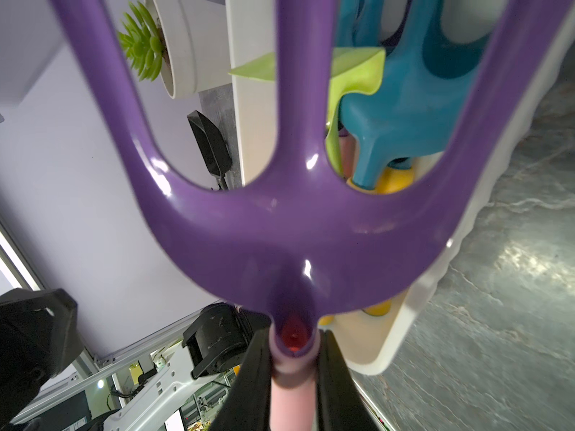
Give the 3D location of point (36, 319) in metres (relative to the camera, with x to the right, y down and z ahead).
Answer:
(-0.163, 0.063, 0.159)

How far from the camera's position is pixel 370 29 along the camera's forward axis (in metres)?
0.106

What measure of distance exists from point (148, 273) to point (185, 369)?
328 mm

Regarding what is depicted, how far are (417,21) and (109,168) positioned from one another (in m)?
0.558

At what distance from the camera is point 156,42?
0.223m

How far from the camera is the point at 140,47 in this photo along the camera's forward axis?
0.223 metres

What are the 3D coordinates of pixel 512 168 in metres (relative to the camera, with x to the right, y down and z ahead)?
(0.099, -0.019, 0.105)

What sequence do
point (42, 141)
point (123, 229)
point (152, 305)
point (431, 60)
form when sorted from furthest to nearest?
point (152, 305)
point (123, 229)
point (42, 141)
point (431, 60)

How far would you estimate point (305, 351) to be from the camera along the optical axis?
0.079 metres

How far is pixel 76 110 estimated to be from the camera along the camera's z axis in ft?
1.373

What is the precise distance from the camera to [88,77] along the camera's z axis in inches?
2.39

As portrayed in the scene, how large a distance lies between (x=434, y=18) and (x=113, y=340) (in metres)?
0.837

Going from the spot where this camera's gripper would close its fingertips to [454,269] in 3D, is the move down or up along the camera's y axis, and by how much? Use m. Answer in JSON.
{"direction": "up", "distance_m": 0.019}

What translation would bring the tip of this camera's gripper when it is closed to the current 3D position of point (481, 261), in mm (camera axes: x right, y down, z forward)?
(101, -26, 32)

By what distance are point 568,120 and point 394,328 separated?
0.099 metres

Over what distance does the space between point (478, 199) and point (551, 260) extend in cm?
3.6

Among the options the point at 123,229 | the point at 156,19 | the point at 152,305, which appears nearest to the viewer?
the point at 156,19

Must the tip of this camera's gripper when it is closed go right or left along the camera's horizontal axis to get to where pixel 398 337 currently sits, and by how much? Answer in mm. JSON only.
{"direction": "right", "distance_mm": 47}

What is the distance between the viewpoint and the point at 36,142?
413 millimetres

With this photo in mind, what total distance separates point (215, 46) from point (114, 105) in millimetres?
204

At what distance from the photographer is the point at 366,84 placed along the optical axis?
99 millimetres

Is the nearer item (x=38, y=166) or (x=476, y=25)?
(x=476, y=25)

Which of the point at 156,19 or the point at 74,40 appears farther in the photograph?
the point at 156,19

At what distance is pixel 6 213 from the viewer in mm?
435

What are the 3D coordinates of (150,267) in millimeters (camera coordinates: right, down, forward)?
(-341, 119, 607)

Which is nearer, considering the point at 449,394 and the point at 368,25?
the point at 368,25

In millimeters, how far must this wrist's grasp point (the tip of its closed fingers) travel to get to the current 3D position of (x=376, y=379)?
205
